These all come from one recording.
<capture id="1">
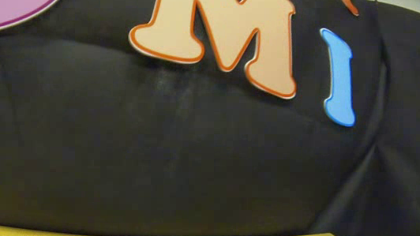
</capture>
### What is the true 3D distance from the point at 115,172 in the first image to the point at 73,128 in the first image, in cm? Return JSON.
{"value_cm": 9.2}

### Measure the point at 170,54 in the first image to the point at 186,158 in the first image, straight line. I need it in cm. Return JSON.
{"value_cm": 17.9}

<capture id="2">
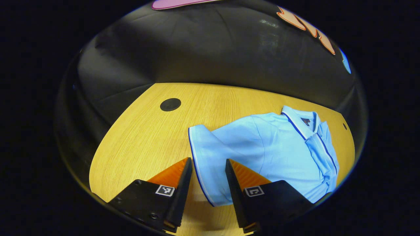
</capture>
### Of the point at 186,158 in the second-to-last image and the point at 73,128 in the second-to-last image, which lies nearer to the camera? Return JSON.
{"value": "point at 73,128 in the second-to-last image"}

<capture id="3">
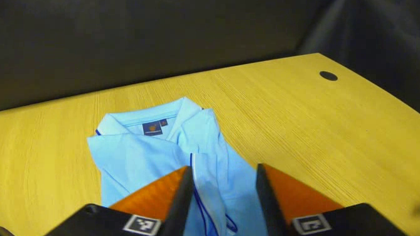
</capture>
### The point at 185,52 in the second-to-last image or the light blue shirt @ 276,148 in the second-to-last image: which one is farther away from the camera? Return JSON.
{"value": "point at 185,52 in the second-to-last image"}

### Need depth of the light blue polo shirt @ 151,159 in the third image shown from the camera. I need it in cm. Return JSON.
{"value_cm": 22.5}

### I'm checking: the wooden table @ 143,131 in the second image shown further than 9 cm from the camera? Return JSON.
{"value": true}

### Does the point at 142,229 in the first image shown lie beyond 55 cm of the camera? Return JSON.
{"value": false}

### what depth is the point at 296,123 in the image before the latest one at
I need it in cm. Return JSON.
{"value_cm": 18.5}

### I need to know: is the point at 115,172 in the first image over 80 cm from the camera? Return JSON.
{"value": false}

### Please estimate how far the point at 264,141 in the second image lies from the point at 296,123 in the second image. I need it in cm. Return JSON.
{"value_cm": 11.6}

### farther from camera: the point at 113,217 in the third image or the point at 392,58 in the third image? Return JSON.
{"value": "point at 392,58 in the third image"}

